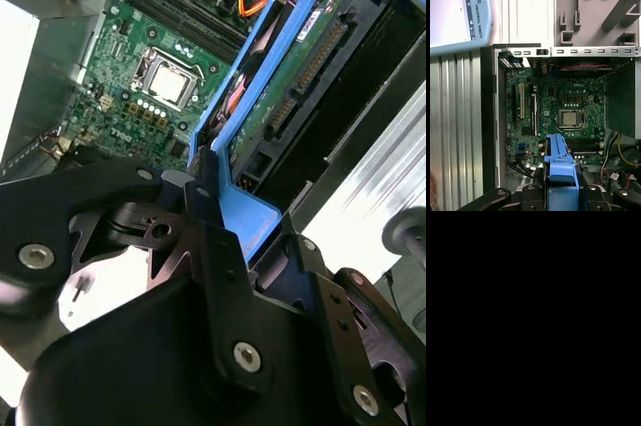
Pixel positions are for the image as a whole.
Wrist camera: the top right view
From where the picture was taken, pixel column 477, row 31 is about 42 centimeters away.
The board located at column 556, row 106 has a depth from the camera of 43 centimeters.
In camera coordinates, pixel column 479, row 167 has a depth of 47 centimeters.
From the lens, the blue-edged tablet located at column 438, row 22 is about 44 centimeters away.
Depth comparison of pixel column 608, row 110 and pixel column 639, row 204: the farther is pixel column 608, row 110.
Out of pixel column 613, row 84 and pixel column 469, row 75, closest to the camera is pixel column 613, row 84.
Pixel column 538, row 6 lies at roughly 45 centimeters from the camera.
